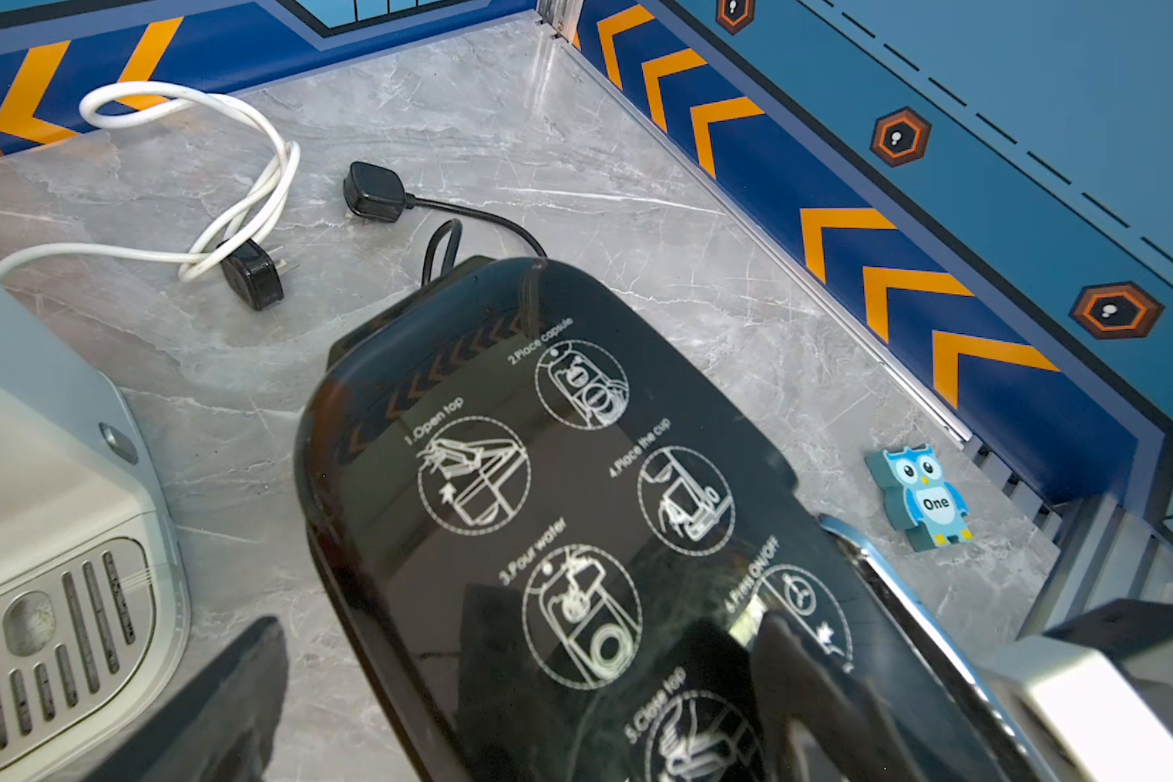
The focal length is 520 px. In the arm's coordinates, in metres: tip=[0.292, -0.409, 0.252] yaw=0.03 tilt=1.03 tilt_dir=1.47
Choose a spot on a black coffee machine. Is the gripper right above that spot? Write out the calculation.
Black coffee machine: at (628, 641)
Going straight down, the gripper lands at: (523, 642)
Offset right in the picture ≈ 0.017 m
Offset up in the picture ≈ -0.001 m
Picture right, in the arm's axes = (cos(yaw), sin(yaw)) = (cos(0.03), sin(0.03)) = (1.000, 0.030)
Picture up, in the arm's axes = (-sin(yaw), cos(yaw)) = (-0.030, 1.000)
Move = offset right * picture right + offset up * picture up = 0.017 * (1.000, 0.030) + (-0.001) * (-0.030, 1.000) = (0.017, 0.000) m
Target = tip + move = (0.292, -0.409) + (0.017, 0.000) = (0.309, -0.409) m
Distance to move = sqrt(0.017^2 + 0.000^2) = 0.017 m
Lined up (within 0.02 m)? 0.017 < 0.02, so yes
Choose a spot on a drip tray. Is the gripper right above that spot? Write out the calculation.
Drip tray: at (22, 667)
Going straight down, the gripper lands at: (523, 642)
Offset right in the picture ≈ -0.198 m
Offset up in the picture ≈ 0.002 m
Picture right, in the arm's axes = (cos(yaw), sin(yaw)) = (cos(0.03), sin(0.03)) = (1.000, 0.030)
Picture up, in the arm's axes = (-sin(yaw), cos(yaw)) = (-0.030, 1.000)
Move = offset right * picture right + offset up * picture up = -0.198 * (1.000, 0.030) + 0.002 * (-0.030, 1.000) = (-0.198, -0.004) m
Target = tip + move = (0.292, -0.409) + (-0.198, -0.004) = (0.094, -0.413) m
Distance to move = sqrt((-0.198)^2 + (-0.004)^2) = 0.198 m
Lined up (within 0.02 m)? 0.198 >= 0.02, so no
